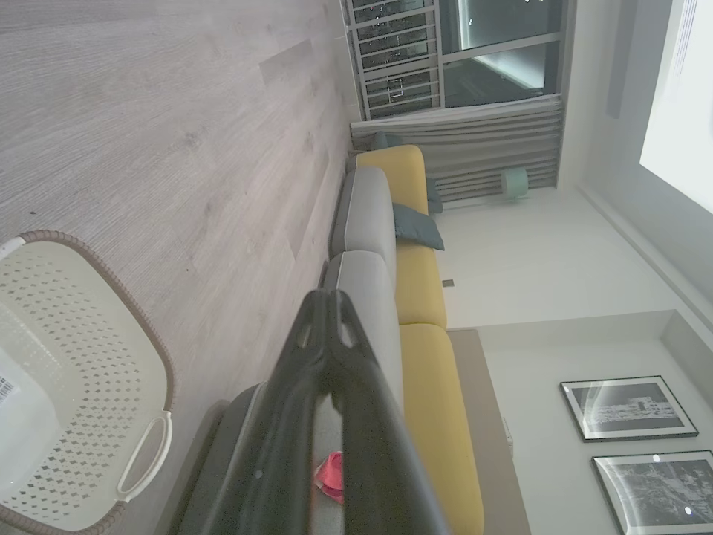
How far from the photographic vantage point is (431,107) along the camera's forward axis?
4.332m

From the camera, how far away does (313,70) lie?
2427 mm

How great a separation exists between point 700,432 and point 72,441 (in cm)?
331.7

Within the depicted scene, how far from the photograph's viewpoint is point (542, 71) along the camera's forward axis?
4.273m

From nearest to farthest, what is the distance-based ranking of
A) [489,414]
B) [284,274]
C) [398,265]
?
1. [284,274]
2. [489,414]
3. [398,265]

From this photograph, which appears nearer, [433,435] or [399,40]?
[433,435]

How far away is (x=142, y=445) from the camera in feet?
1.476

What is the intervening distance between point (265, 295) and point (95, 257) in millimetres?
840

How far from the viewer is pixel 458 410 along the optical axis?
6.223 ft

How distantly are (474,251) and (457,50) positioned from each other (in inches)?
94.01

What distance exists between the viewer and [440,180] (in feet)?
14.429

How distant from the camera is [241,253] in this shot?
3.581 ft

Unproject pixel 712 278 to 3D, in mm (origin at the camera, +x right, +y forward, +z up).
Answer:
(2763, 2842, -85)

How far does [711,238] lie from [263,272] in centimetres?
348.5

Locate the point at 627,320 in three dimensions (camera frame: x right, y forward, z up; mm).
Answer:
(2056, 2819, -403)

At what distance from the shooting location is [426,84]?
4.175 m

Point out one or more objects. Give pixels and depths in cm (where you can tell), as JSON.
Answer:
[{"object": "clothing", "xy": [328, 475]}, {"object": "basket", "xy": [86, 312], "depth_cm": 44.1}]

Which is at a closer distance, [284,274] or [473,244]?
[284,274]
